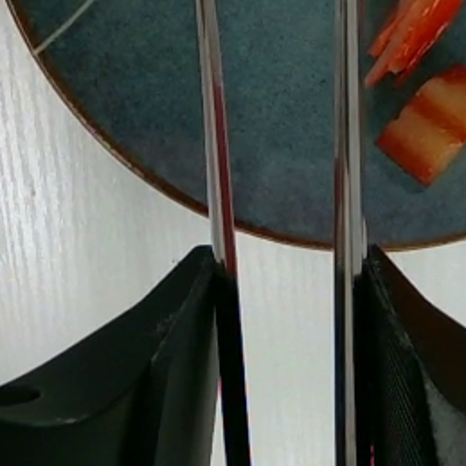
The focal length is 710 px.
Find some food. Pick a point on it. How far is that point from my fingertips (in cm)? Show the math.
Where the fingertips would meet: pixel (287, 264), depth: about 14.9 cm
Food: pixel (456, 105), depth: about 19.9 cm
Ahead = object depth - fingertip depth = 19.9 - 14.9 = 5.0 cm
Right of the fingertips: about 4.8 cm
Down from the fingertips: about -3.9 cm
Distance = sqrt(ahead^2 + right^2 + down^2) = sqrt(5.0^2 + 4.8^2 + (-3.9)^2) = 8.0 cm
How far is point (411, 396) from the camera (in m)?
0.074
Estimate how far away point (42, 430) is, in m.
0.037
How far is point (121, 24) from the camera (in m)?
0.205
